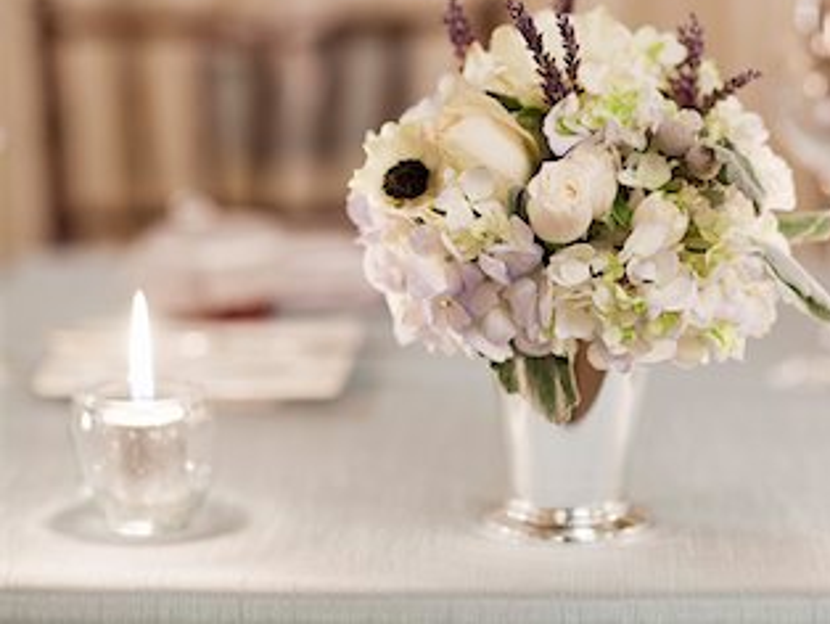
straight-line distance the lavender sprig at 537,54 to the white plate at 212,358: 1.5 ft.
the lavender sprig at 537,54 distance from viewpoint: 4.7 ft.
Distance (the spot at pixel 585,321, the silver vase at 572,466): 0.3 ft.
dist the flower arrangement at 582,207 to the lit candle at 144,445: 0.8 ft.
